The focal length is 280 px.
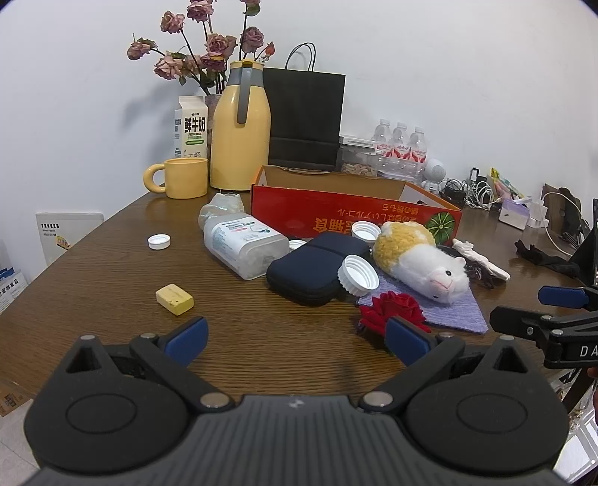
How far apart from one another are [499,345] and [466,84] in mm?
1084

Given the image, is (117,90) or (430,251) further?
(117,90)

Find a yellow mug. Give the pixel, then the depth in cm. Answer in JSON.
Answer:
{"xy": [183, 183], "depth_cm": 53.1}

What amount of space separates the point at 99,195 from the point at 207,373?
995 mm

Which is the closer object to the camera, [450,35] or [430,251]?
[430,251]

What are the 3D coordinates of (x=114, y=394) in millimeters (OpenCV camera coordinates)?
(-46, 36, 52)

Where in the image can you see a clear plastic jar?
(243, 243)

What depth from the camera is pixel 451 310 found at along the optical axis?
259 millimetres

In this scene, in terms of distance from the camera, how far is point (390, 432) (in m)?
0.047

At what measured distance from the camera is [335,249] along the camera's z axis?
0.305 metres

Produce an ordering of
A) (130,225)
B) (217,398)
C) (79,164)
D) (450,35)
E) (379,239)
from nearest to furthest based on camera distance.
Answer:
1. (217,398)
2. (379,239)
3. (130,225)
4. (450,35)
5. (79,164)

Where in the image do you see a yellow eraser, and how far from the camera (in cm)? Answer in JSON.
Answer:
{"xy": [175, 299], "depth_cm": 22.4}

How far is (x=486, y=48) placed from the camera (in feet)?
2.230

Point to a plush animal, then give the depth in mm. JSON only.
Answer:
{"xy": [422, 265], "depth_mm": 263}

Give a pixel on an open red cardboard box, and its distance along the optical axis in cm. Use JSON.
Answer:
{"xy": [351, 221], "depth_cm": 38.4}

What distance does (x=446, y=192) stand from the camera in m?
0.874

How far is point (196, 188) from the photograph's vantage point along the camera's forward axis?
0.552 metres

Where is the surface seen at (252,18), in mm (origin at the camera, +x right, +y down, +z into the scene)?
(-141, -726, 644)

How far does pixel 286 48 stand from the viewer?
0.701 meters

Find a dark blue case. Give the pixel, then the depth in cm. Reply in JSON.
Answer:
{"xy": [318, 267], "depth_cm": 27.3}

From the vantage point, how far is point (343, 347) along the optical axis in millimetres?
210

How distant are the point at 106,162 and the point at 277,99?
2.118ft

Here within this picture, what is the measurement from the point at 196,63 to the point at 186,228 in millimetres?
511
